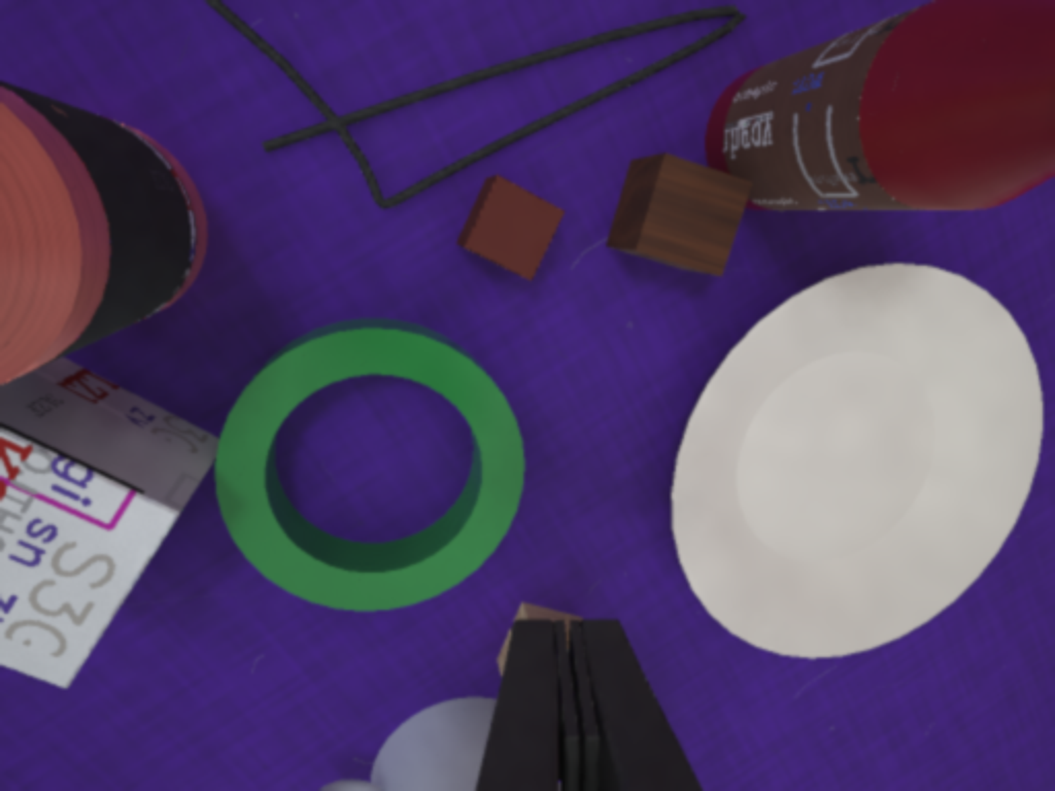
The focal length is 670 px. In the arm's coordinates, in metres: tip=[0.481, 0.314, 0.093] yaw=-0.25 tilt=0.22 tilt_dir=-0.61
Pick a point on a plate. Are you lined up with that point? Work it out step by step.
Plate: at (858, 460)
Going straight down, the gripper lands at: (490, 487)
Offset right in the image ≈ 0.173 m
Offset up in the image ≈ -0.012 m, ignoring height (the point only appears above the landing spot because of the viewpoint)
Image right, in the arm's axes = (cos(yaw), sin(yaw)) = (cos(-0.25), sin(-0.25)) = (0.969, -0.247)
Image up, in the arm's axes = (-sin(yaw), cos(yaw)) = (0.247, 0.969)
Move = offset right · image right + offset up · image up = 0.173 · (0.969, -0.247) + (-0.012) · (0.247, 0.969) = (0.165, -0.054) m
Target = tip + move = (0.481, 0.314) + (0.165, -0.054) = (0.646, 0.260) m
Length of the move = √(0.165² + (-0.054)²) = 0.174 m
Lined up (within 0.02 m)? 0.174 ≥ 0.02, so no
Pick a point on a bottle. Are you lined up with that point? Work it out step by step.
Bottle: at (899, 114)
Going straight down, the gripper lands at: (490, 487)
Offset right in the image ≈ 0.090 m
Offset up in the image ≈ 0.121 m
Image right, in the arm's axes = (cos(yaw), sin(yaw)) = (cos(-0.25), sin(-0.25)) = (0.969, -0.247)
Image up, in the arm's axes = (-sin(yaw), cos(yaw)) = (0.247, 0.969)
Move = offset right · image right + offset up · image up = 0.090 · (0.969, -0.247) + 0.121 · (0.247, 0.969) = (0.117, 0.095) m
Target = tip + move = (0.481, 0.314) + (0.117, 0.095) = (0.598, 0.409) m
Length of the move = √(0.117² + 0.095²) = 0.151 m
Lined up (within 0.02 m)? 0.151 ≥ 0.02, so no
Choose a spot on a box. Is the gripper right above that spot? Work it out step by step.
Box: at (81, 507)
Going straight down, the gripper lands at: (490, 487)
Offset right in the image ≈ -0.119 m
Offset up in the image ≈ 0.022 m, ignoring height (the point only appears below the landing spot because of the viewpoint)
Image right, in the arm's axes = (cos(yaw), sin(yaw)) = (cos(-0.25), sin(-0.25)) = (0.969, -0.247)
Image up, in the arm's axes = (-sin(yaw), cos(yaw)) = (0.247, 0.969)
Move = offset right · image right + offset up · image up = -0.119 · (0.969, -0.247) + 0.022 · (0.247, 0.969) = (-0.110, 0.051) m
Target = tip + move = (0.481, 0.314) + (-0.110, 0.051) = (0.371, 0.365) m
Length of the move = √((-0.110)² + 0.051²) = 0.121 m
Lined up (within 0.02 m)? 0.121 ≥ 0.02, so no
